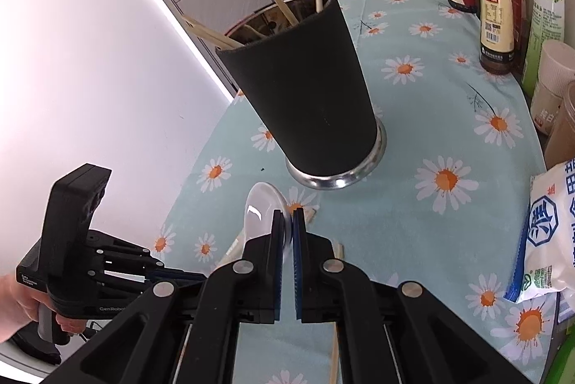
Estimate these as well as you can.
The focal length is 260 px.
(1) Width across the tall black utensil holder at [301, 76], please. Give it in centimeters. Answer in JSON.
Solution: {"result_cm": 9.4}
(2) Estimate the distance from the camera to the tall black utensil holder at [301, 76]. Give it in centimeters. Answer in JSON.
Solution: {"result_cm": 16.9}
